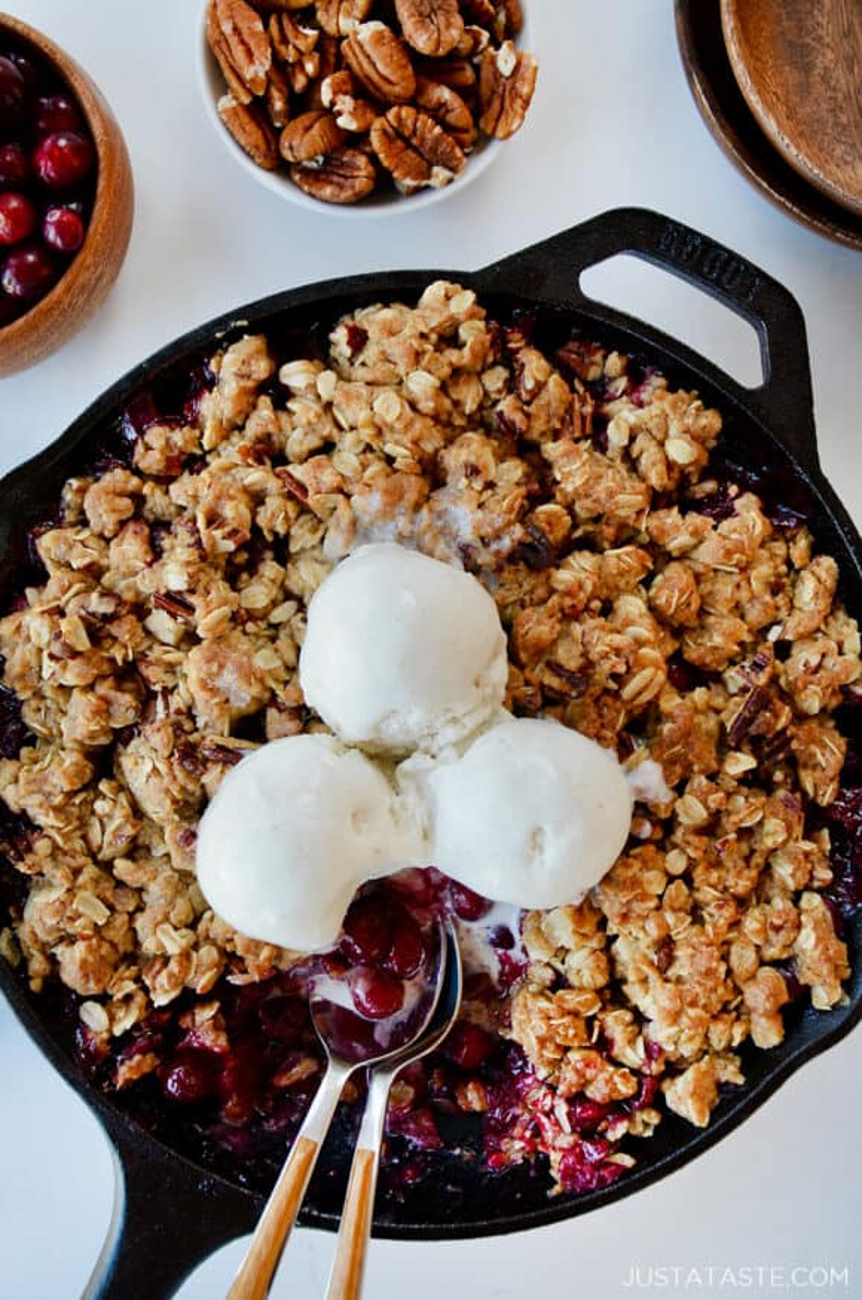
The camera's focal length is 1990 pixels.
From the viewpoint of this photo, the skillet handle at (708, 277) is sixty-three centimetres away.
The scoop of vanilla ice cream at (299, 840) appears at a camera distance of fifty-eight centimetres.
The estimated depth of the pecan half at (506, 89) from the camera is sixty-six centimetres.
